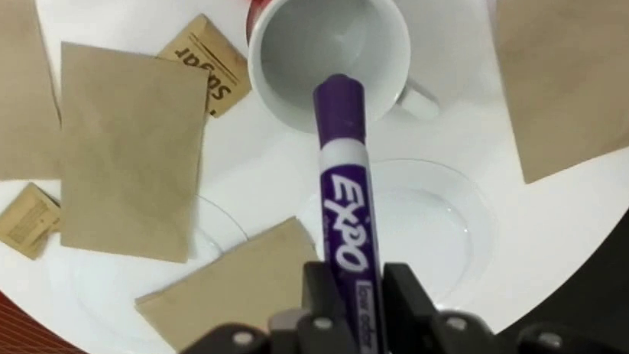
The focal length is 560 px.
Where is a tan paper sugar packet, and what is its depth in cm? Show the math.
Pixel: (218, 69)
Endpoints: (180, 32), (239, 101)
Size in the image = √((239 − 180)² + (101 − 32)²) = 91 px
Physical size ≈ 6.3 cm
Distance from the camera = focal length × physical size / size in the image = 560 × 6.3 / 91 = 38.8 cm
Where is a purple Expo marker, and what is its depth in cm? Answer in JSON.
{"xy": [345, 190], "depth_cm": 16.9}
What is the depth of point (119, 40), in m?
0.394
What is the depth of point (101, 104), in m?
0.416
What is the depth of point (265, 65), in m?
0.360
